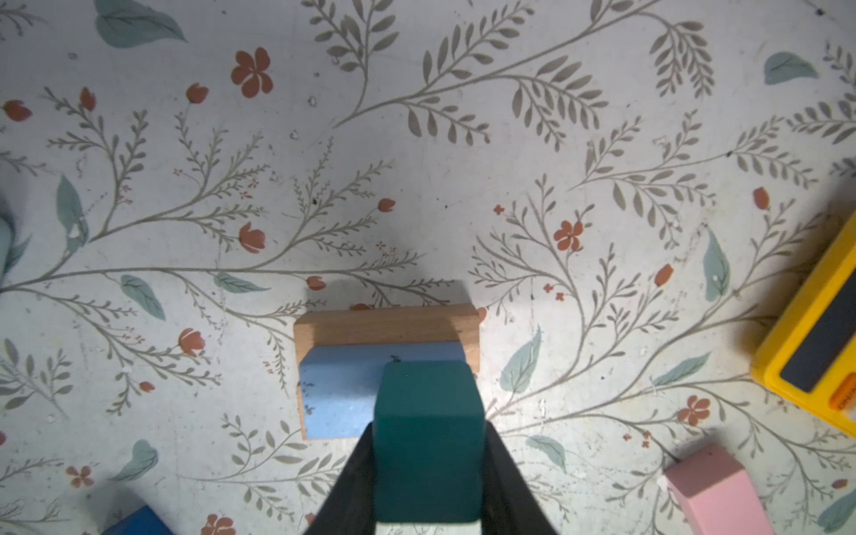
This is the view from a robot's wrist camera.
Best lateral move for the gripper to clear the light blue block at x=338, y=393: right.
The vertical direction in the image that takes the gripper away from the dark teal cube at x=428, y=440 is down.
